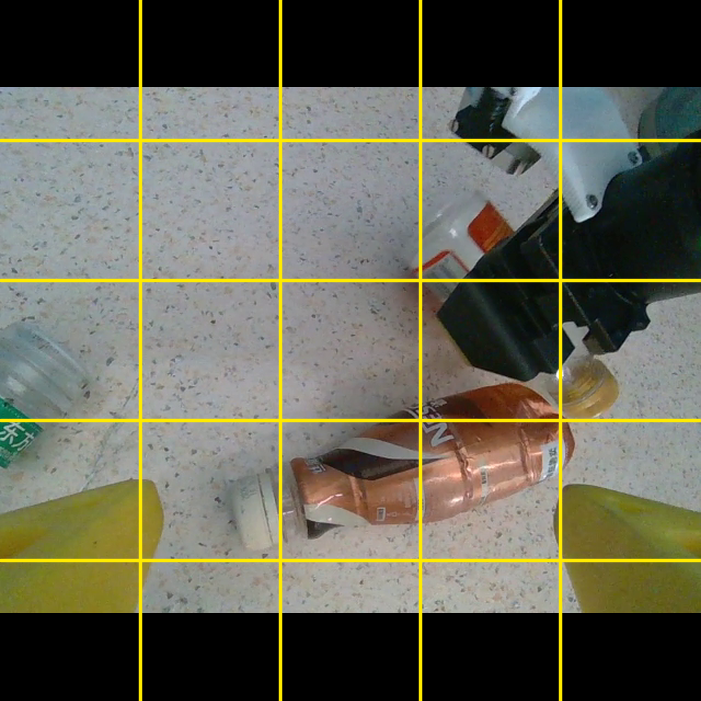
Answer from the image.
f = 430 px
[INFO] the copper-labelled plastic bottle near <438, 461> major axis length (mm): 163
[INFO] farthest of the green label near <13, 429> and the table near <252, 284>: table
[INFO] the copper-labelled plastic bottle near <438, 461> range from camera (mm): 195
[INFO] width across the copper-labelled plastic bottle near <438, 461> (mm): 49
